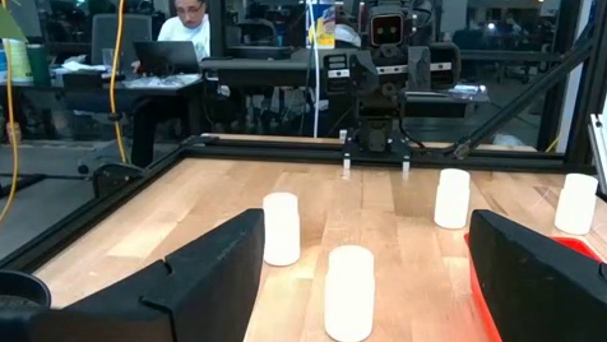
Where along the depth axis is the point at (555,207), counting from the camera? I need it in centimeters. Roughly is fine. 61 centimetres
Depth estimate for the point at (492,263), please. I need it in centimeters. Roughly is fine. 9 centimetres
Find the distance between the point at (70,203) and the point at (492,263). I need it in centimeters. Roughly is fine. 346 centimetres
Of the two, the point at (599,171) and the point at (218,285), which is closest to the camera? The point at (218,285)
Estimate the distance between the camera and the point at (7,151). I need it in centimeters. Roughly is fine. 384 centimetres
